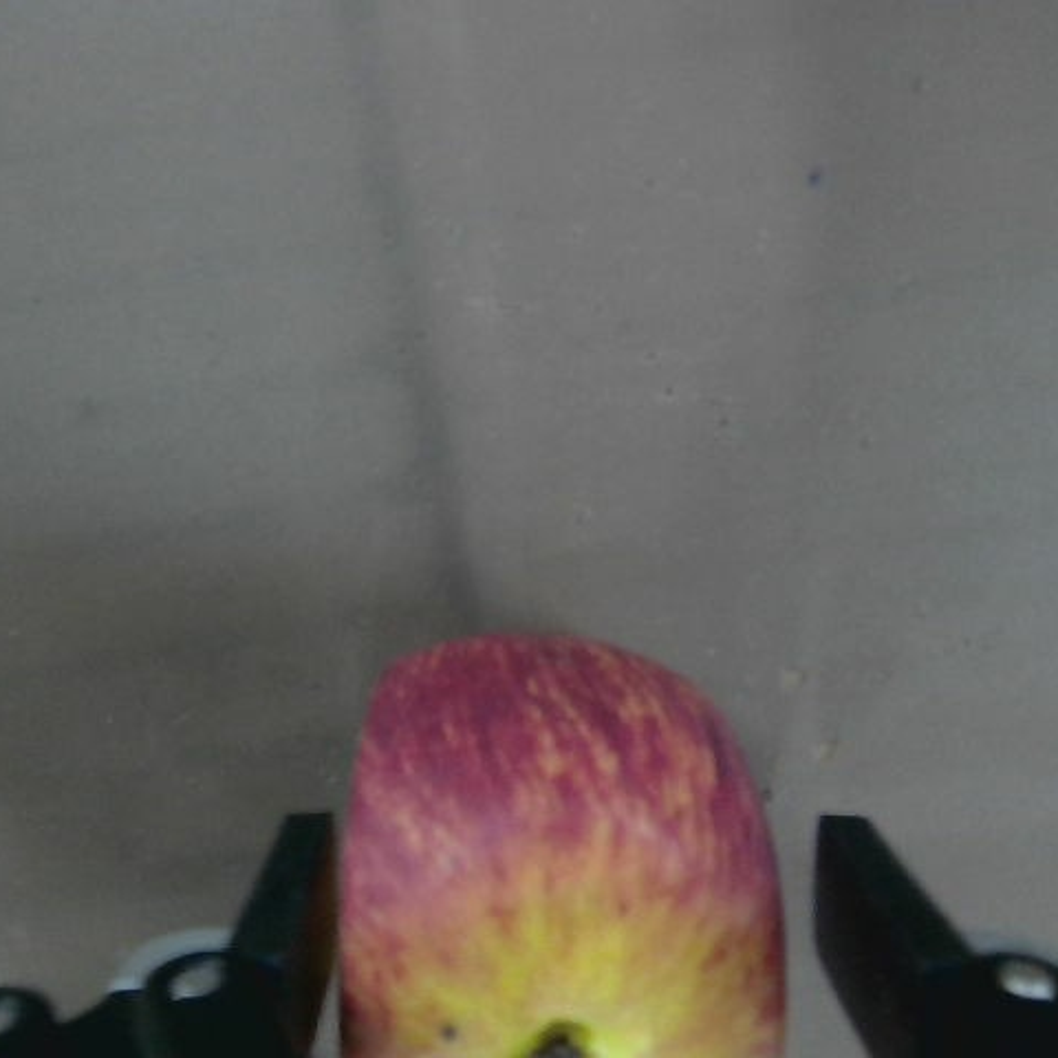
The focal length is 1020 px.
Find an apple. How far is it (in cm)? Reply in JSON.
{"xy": [563, 893], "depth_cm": 11.8}
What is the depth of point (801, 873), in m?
0.17
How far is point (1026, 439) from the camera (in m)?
0.15
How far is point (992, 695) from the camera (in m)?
0.16
